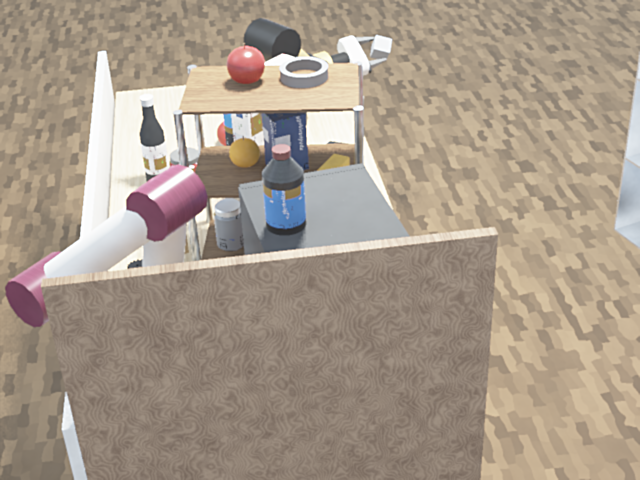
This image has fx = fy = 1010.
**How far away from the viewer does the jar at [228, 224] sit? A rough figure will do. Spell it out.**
Two hundred fifteen centimetres

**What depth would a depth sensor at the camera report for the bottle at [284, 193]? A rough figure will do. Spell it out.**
One hundred sixty-six centimetres

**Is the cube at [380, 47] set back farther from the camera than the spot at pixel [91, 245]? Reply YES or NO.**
YES

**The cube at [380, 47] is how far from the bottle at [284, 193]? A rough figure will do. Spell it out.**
One hundred twenty-eight centimetres

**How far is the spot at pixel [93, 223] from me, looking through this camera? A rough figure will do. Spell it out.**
Two hundred thirteen centimetres

